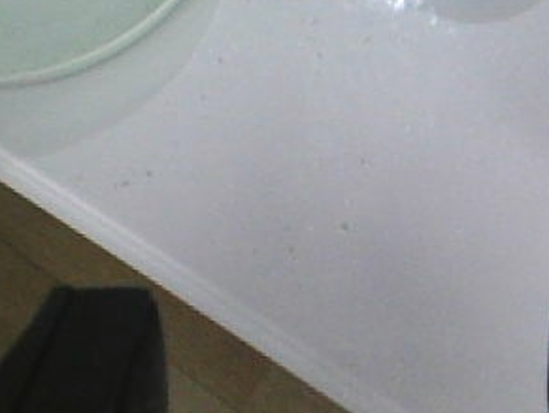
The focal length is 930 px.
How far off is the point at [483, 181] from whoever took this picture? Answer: 35 cm
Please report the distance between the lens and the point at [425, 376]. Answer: 33 cm
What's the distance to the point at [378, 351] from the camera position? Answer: 33 cm
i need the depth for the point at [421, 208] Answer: 35 cm
